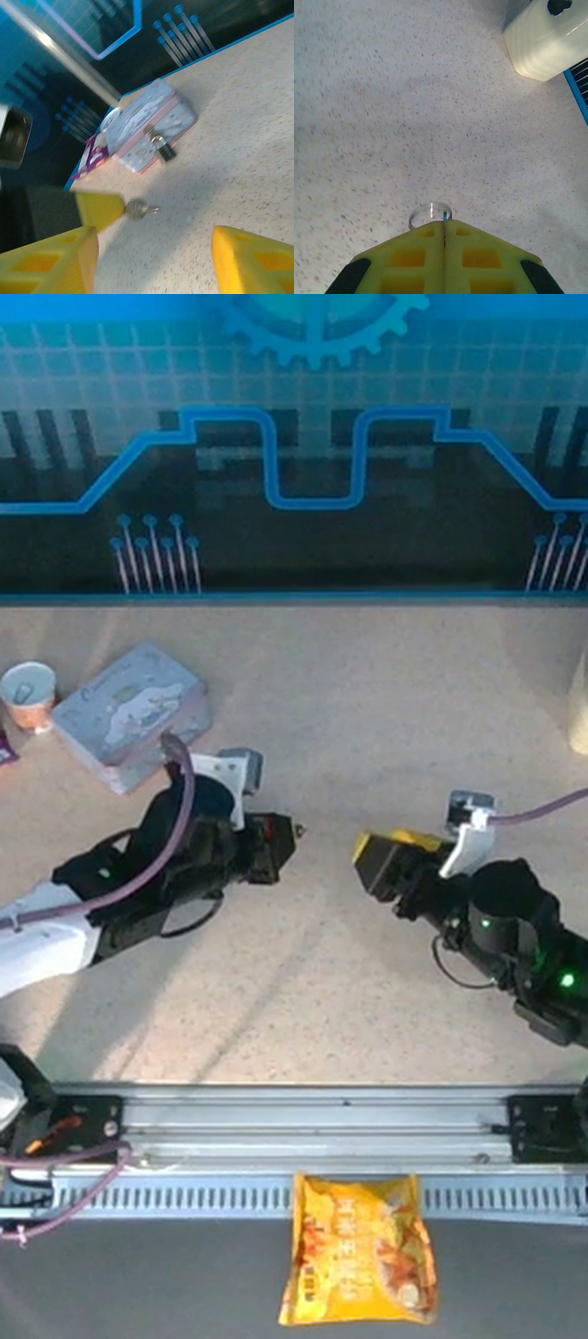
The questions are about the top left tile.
To be level with the key near (138, 209), the gripper must still advance 0.079 m.
Measured against the claw, the key near (138, 209) lies left.
The fingertips would draw level with the tin near (150, 122) after a forward move of 0.348 m.
The padlock near (163, 147) lies roughly 0.354 m from the fingertips.
